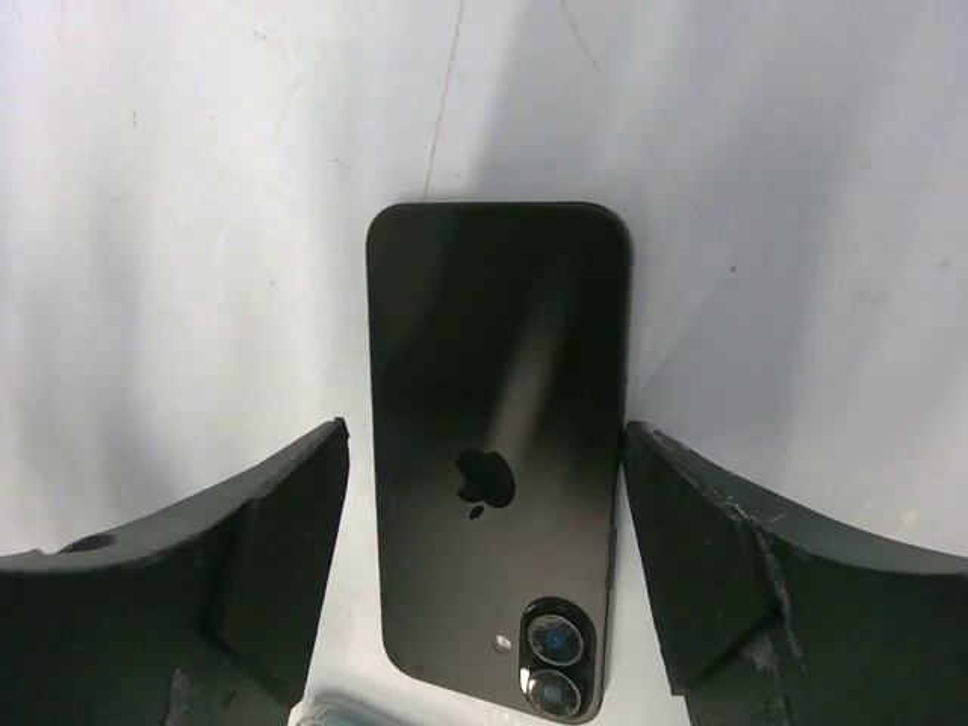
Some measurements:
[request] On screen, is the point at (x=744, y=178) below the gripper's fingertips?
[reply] No.
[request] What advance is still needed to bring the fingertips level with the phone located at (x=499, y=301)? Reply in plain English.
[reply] Ignoring sideways offset, the phone located at (x=499, y=301) is ahead of the fingertips along the gripper's pointing direction by 0.027 metres.
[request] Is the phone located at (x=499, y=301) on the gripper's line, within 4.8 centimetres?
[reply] Yes
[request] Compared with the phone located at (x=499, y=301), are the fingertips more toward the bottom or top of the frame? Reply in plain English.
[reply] The fingertips are nearer the bottom of the frame than the phone located at (x=499, y=301).
